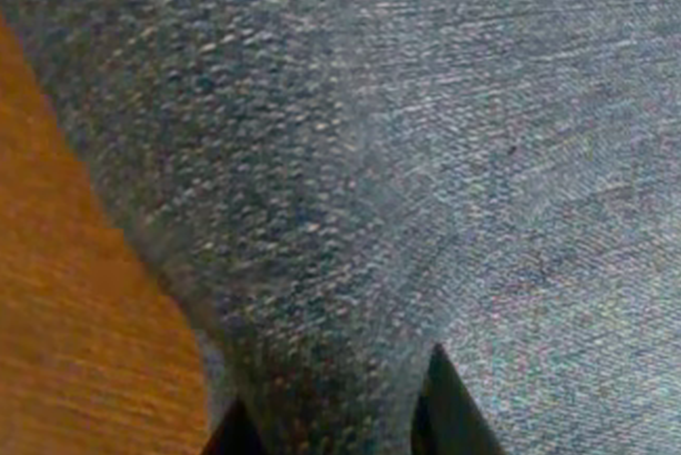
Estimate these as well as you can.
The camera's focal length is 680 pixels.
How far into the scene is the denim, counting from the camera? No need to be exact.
Approx. 174 mm

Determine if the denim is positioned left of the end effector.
No

